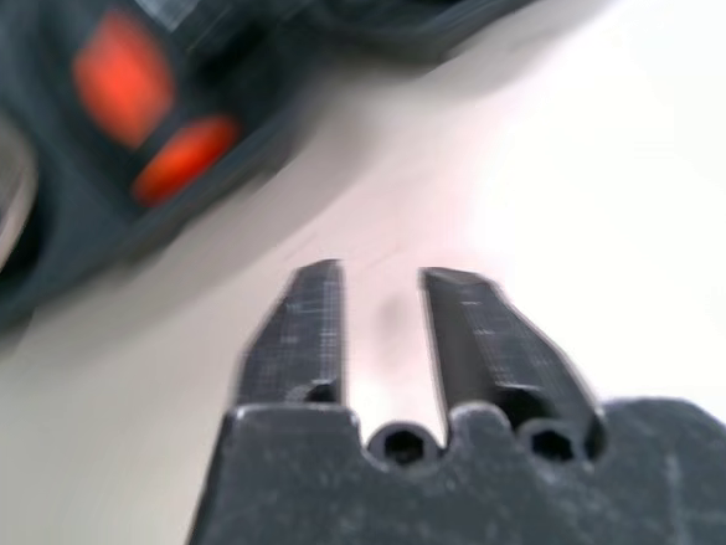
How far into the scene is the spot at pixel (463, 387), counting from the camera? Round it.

About 3 inches.

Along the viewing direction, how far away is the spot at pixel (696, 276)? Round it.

About 6 inches.

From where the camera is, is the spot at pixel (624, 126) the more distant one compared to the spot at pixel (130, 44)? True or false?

True.

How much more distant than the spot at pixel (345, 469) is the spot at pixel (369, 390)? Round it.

About 3 inches.

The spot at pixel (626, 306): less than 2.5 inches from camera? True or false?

False.

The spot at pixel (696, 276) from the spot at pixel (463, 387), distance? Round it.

About 4 inches.

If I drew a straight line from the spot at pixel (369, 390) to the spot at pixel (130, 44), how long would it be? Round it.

About 5 inches.

